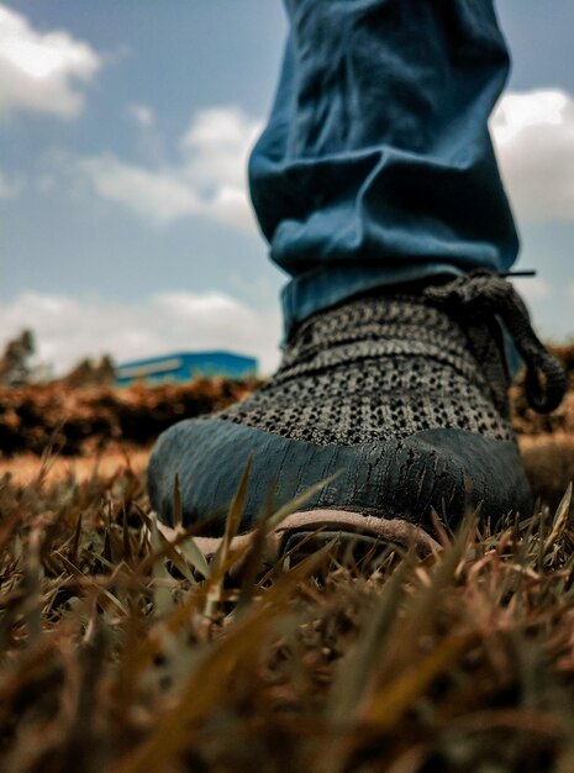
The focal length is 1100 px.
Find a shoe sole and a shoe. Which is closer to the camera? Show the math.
Shoe sole: pixel (325, 532), depth ≈ 27.7 cm
Shoe: pixel (370, 422), depth ≈ 31.8 cm
Compare the depths: 27.7 < 31.8
Closer to the camera: shoe sole
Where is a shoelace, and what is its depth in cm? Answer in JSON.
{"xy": [516, 322], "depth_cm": 38.8}
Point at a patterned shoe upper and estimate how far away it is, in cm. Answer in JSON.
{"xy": [405, 368], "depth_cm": 34.9}
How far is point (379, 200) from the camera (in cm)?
40.5
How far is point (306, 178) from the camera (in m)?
0.42
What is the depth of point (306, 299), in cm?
42.2
